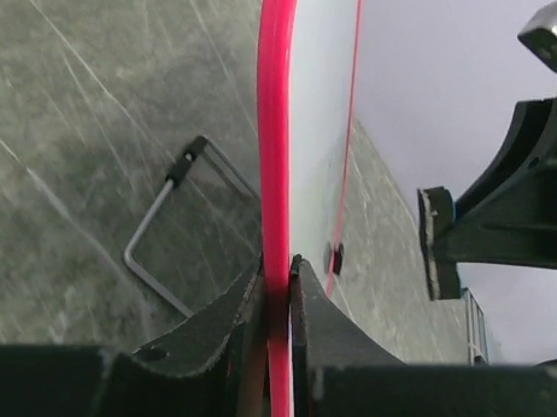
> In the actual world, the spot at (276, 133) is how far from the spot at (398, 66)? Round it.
Approx. 79 cm
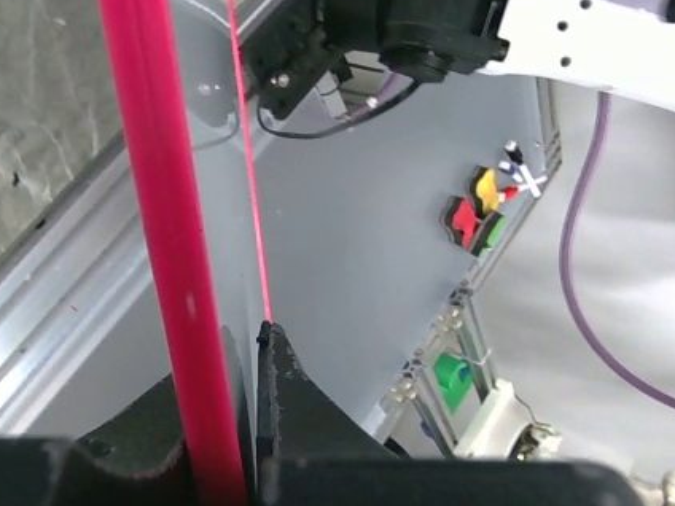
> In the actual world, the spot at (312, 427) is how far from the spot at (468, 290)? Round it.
Approx. 79 cm
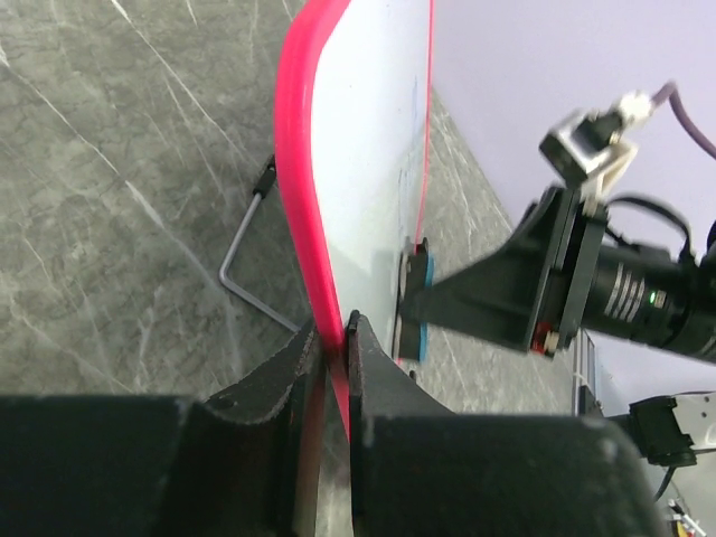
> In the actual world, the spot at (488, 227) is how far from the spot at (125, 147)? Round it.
Approx. 56 cm
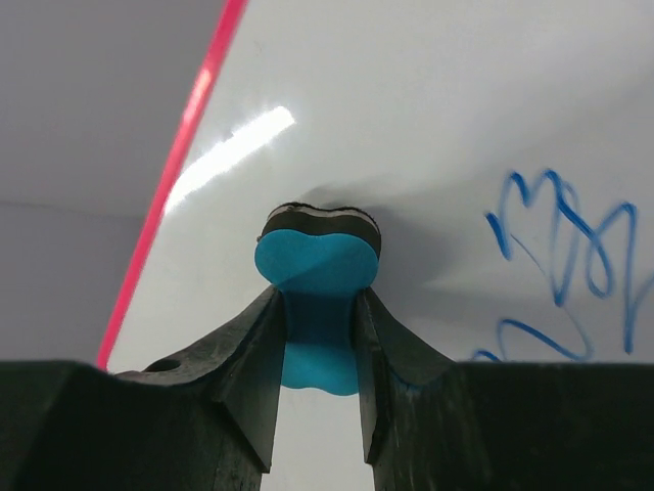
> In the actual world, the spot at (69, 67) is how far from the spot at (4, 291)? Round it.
Approx. 36 cm
